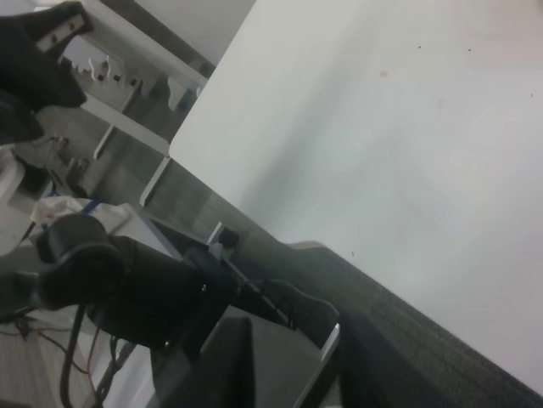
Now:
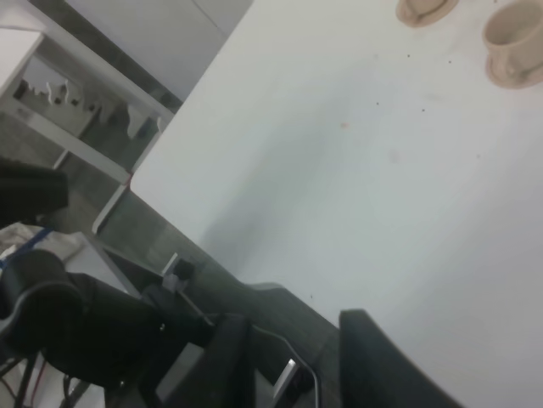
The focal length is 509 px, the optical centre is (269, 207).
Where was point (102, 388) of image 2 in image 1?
[148, 349]
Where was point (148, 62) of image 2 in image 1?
[185, 32]
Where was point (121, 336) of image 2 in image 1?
[164, 296]
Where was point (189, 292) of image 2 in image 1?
[235, 260]
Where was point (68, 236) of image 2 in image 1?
[116, 207]
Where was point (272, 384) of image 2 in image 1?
[319, 348]
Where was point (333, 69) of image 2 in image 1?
[371, 17]
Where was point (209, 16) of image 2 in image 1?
out of view
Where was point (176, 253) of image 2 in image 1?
[220, 222]
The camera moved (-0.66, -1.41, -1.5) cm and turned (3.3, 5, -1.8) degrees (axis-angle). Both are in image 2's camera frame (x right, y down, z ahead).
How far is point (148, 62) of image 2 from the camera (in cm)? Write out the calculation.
Match in image 1: (185, 32)
Lens distortion: small
Without the rotation = (185, 32) rotated by (-3.3, -5, 1.8) degrees = (146, 58)
Shift in y = 58 - 62 = -4 px, too small to triangulate
Depth by eye: about 224.5 cm
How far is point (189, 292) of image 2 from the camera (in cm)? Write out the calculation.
Match in image 1: (235, 260)
Lens distortion: small
Without the rotation = (235, 260) rotated by (-3.3, -5, 1.8) degrees = (187, 289)
Shift in y = 289 - 292 = -3 px, too small to triangulate
Depth by eye: about 180.8 cm
